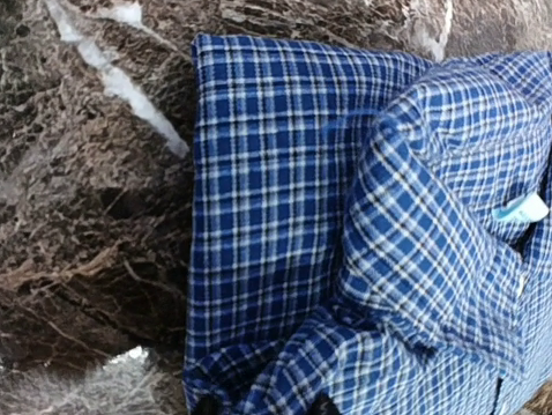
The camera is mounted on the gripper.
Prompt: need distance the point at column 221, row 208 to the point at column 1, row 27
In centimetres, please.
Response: 7.3 centimetres

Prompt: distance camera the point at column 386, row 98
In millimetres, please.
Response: 110 millimetres

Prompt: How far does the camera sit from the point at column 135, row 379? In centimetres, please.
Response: 11.0 centimetres

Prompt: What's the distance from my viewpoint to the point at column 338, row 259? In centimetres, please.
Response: 11.0 centimetres

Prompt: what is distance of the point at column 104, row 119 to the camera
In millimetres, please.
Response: 92 millimetres

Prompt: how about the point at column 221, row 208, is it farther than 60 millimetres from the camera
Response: Yes

